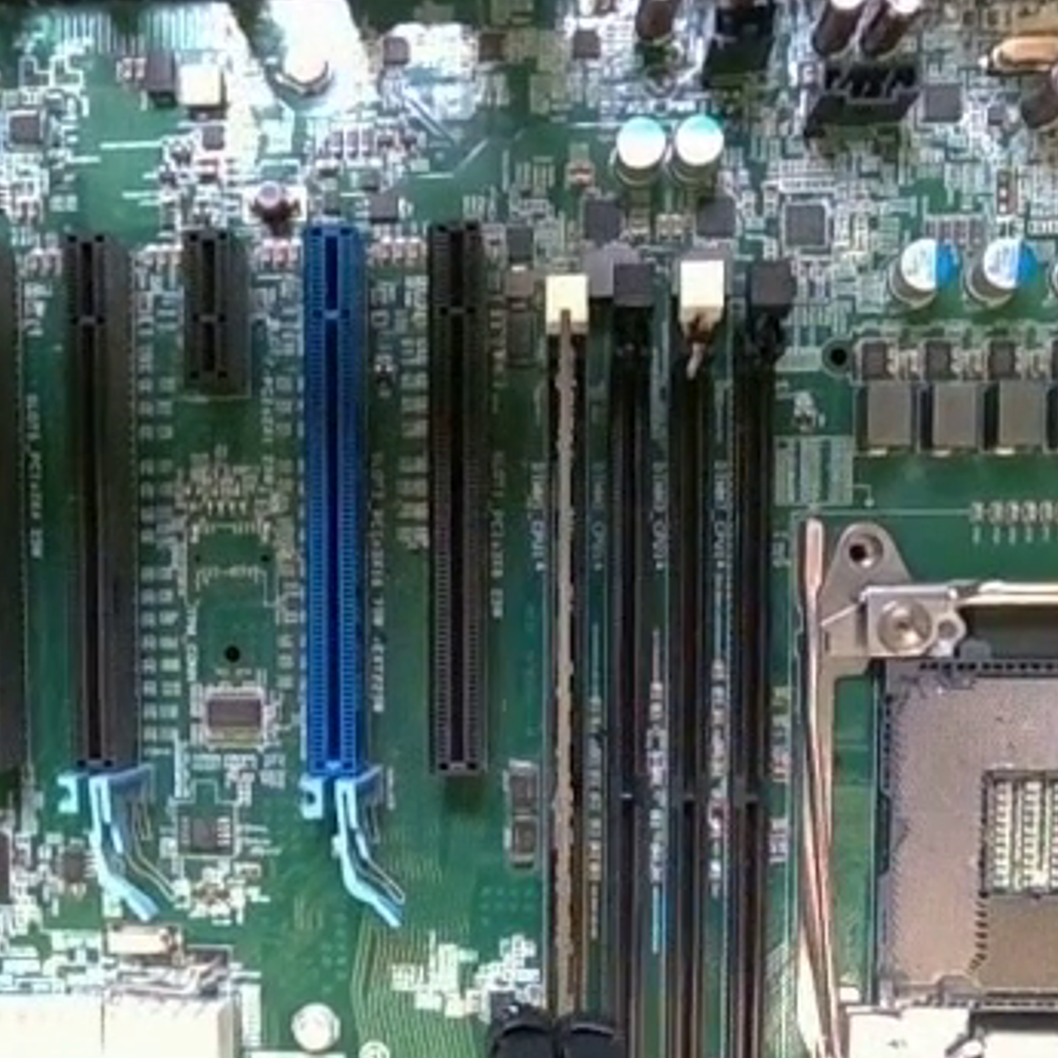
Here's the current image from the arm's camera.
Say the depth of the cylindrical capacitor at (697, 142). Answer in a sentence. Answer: Judging by eye, the cylindrical capacitor at (697, 142) is 7.5 inches from the camera.
